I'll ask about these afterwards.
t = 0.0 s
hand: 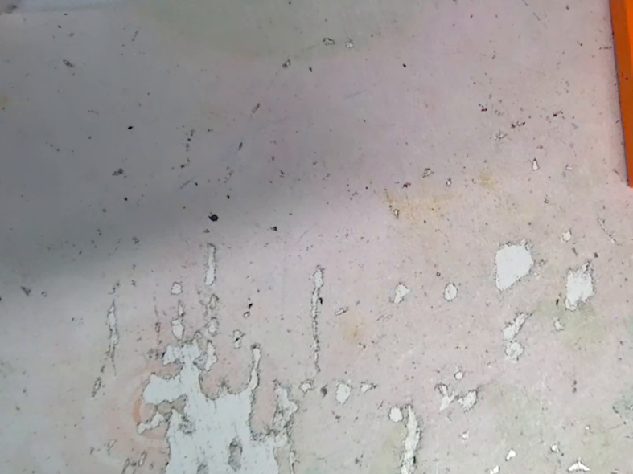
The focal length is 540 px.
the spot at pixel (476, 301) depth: 24.0 centimeters.
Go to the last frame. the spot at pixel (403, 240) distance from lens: 24.2 centimeters.
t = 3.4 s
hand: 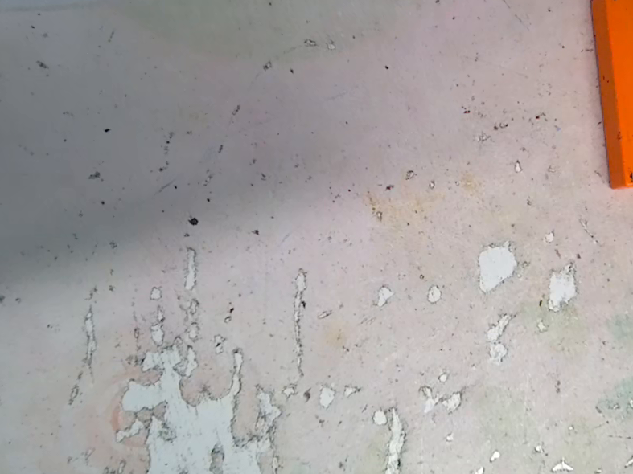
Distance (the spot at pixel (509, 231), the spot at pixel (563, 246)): 2.9 centimeters.
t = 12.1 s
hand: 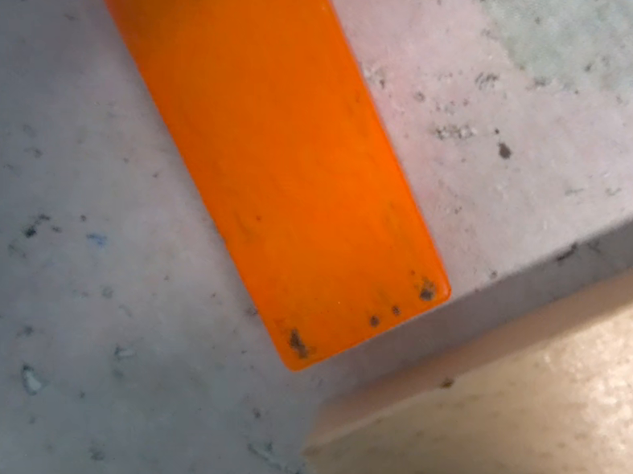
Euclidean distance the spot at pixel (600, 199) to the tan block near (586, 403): 3.2 centimeters.
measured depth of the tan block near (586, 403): 7.8 centimeters.
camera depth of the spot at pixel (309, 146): 8.0 centimeters.
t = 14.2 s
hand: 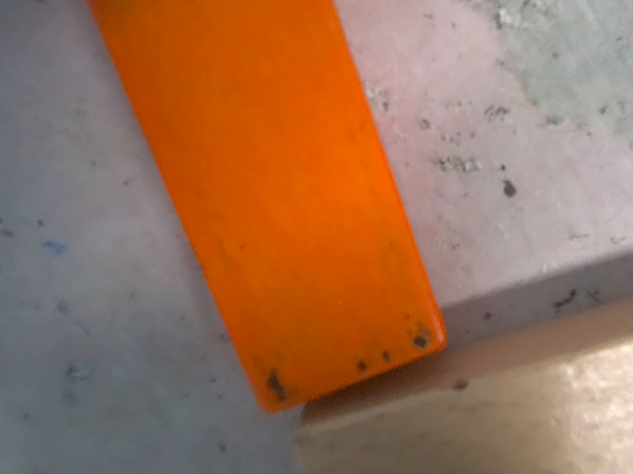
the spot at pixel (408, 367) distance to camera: 8.4 centimeters.
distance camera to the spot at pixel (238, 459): 9.7 centimeters.
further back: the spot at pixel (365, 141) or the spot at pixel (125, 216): The spot at pixel (125, 216).
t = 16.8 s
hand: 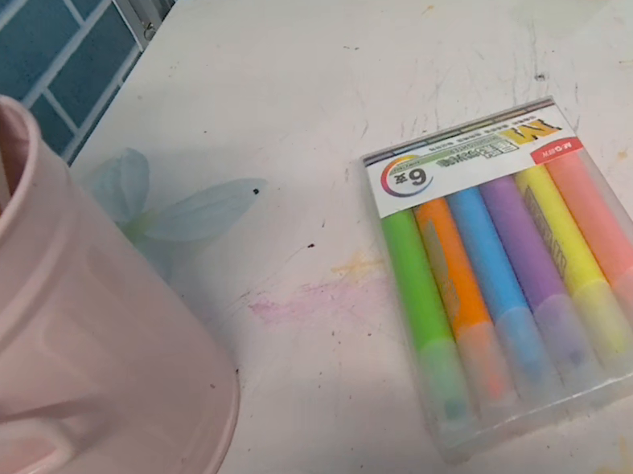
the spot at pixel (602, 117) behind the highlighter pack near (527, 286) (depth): 5.1 centimeters.
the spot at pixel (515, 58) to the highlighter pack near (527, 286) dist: 15.6 centimeters.
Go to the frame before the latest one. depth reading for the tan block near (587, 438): 7.4 centimeters.
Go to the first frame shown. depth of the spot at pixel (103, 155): 24.9 centimeters.
